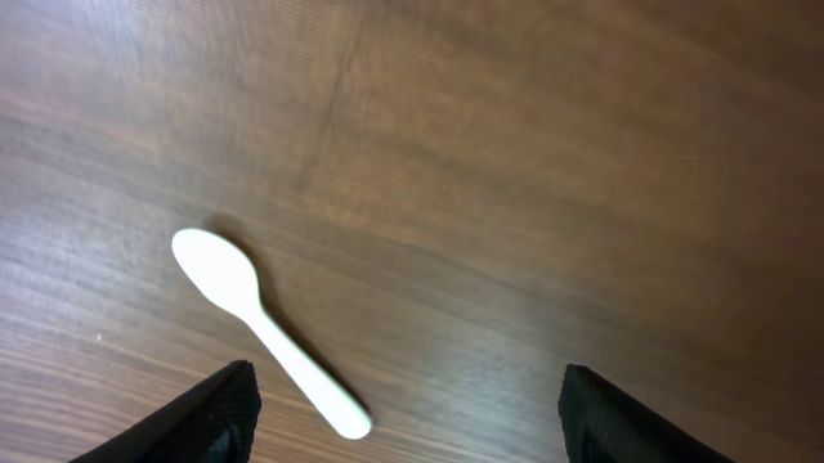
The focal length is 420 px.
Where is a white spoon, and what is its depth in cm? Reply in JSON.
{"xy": [215, 264], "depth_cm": 22.1}
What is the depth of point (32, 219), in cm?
22.1
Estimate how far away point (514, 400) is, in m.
0.254
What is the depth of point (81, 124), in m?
0.206
